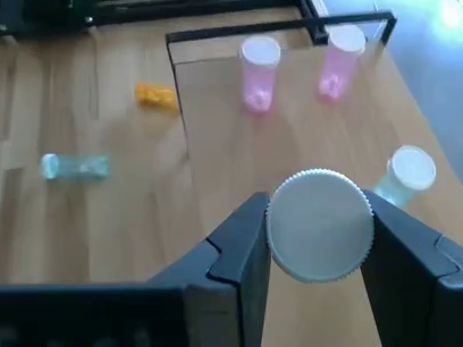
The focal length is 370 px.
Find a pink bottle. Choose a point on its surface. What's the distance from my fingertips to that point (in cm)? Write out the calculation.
Where the fingertips would meet: pixel (316, 205), depth ≈ 10.9 cm
Pink bottle: pixel (347, 42), depth ≈ 26.3 cm
Forward = object depth - fingertip depth = 26.3 - 10.9 = 15.4 cm
Right of the fingertips ≈ 3.7 cm
Down from the fingertips ≈ -9.0 cm
Total distance = sqrt(forward^2 + right^2 + down^2) = sqrt(15.4^2 + 3.7^2 + (-9.0)^2) = 18.2 cm
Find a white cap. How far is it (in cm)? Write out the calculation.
Pixel: (320, 220)
Edges: (320, 169), (320, 281)
Size in the image = 281 - 169 = 112 px
Physical size ≈ 2.7 cm
Depth = focal length * physical size / size in the image = 370 * 2.7 / 112 = 8.9 cm
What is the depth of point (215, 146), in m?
0.276
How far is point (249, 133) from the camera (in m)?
0.283
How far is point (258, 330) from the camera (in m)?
0.080
